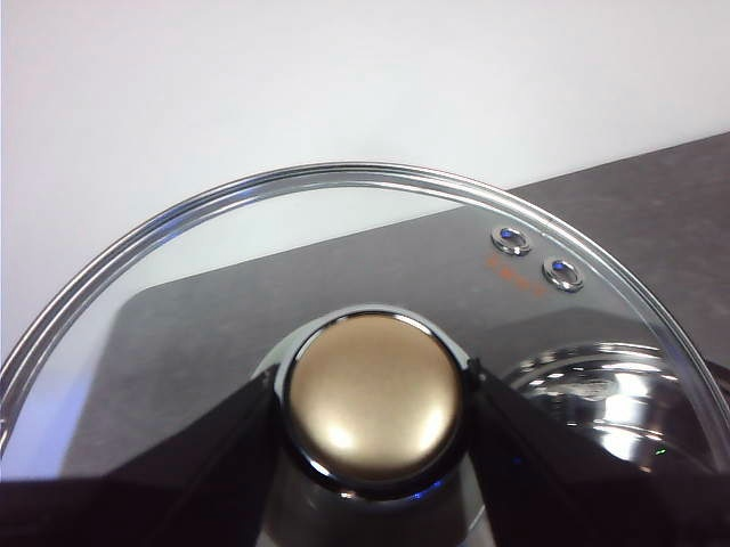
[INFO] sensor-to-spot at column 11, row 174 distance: 71.0 centimeters.
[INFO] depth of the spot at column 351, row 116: 76.0 centimeters.
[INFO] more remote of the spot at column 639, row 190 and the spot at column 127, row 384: The spot at column 639, row 190.
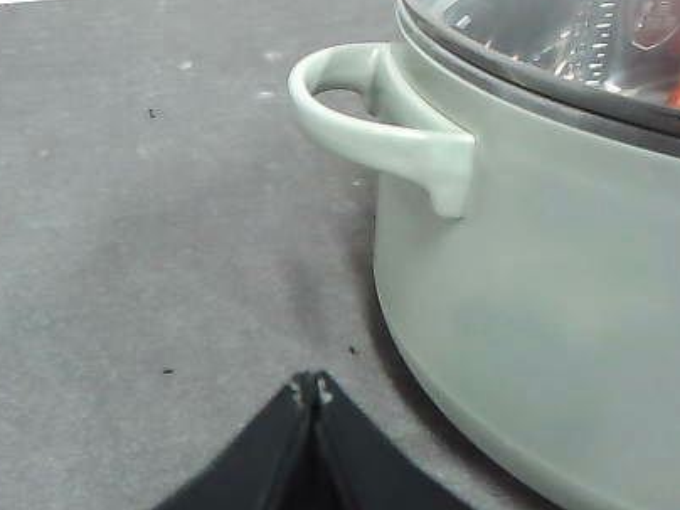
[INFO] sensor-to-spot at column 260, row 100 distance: 51.5 centimeters.
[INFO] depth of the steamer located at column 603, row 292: 18.3 centimeters.
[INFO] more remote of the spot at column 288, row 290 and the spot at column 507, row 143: The spot at column 288, row 290.
